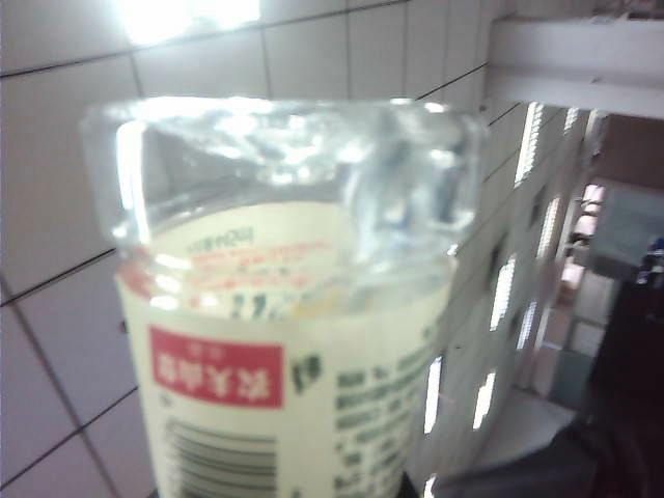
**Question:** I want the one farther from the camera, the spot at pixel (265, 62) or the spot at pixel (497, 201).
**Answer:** The spot at pixel (497, 201)

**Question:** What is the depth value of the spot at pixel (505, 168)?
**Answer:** 4.60 m

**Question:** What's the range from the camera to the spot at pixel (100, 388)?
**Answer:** 1.65 m

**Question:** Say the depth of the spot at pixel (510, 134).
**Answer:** 4.45 m

